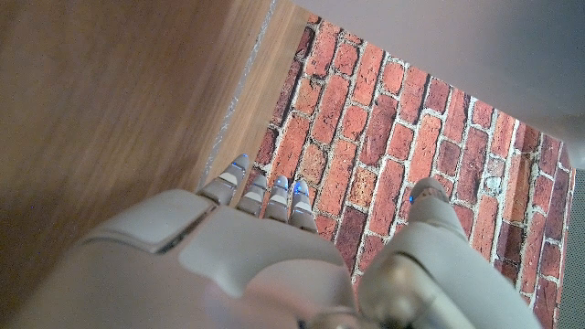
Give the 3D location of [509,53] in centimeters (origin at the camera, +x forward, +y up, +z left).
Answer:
(8.5, 4.6, -8.9)

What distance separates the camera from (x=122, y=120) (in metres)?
0.11

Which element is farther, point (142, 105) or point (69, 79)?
point (142, 105)

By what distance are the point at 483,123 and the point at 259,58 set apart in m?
0.63

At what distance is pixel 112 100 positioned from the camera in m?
0.10

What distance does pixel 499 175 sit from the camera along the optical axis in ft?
1.80

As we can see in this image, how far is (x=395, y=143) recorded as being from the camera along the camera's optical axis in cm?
53.7

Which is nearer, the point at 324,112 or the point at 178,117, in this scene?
the point at 178,117

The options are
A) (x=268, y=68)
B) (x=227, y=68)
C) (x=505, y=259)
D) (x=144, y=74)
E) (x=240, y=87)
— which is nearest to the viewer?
(x=144, y=74)

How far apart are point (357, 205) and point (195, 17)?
468 mm

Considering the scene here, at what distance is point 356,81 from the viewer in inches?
21.60

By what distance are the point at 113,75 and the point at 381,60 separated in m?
0.61

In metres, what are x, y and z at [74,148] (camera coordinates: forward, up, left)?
(0.093, 0.010, 0.101)

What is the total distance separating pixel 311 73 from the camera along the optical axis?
0.54m

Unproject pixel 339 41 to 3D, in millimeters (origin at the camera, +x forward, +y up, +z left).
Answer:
(562, 332, -120)

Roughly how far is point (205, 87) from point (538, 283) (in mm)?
850

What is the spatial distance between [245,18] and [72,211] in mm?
203

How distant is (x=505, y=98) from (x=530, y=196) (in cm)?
66.5

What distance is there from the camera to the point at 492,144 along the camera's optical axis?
1.827 ft

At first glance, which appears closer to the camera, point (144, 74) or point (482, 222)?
point (144, 74)

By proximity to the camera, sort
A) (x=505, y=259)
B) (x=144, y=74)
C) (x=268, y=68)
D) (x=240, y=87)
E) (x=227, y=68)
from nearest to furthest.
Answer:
(x=144, y=74) → (x=227, y=68) → (x=240, y=87) → (x=268, y=68) → (x=505, y=259)

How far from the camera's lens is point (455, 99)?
1.851 feet

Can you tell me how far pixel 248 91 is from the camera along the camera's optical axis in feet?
0.94
